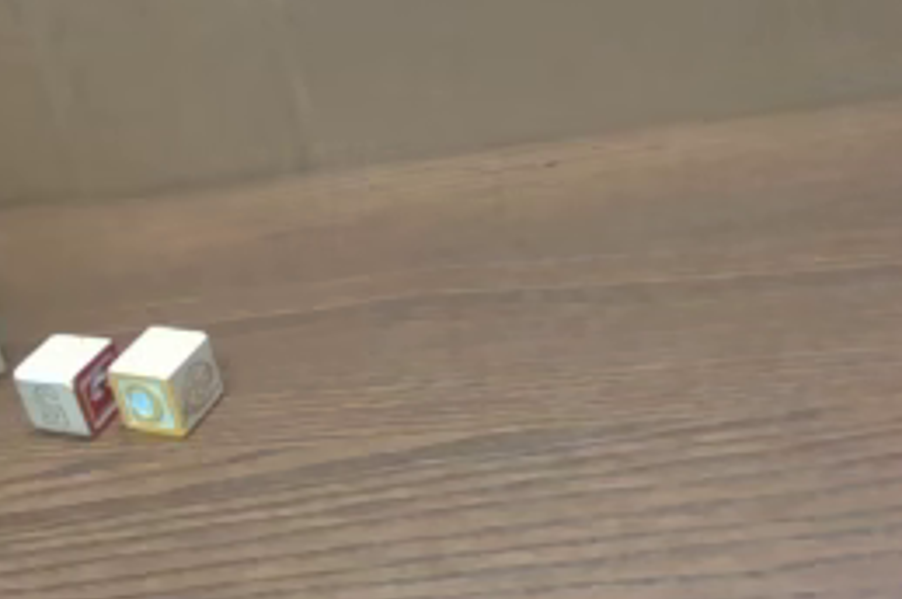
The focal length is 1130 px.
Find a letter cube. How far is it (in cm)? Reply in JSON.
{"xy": [165, 374], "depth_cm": 43.2}
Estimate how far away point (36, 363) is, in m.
0.458
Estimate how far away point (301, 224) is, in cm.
59.2
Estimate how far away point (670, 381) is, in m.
0.409
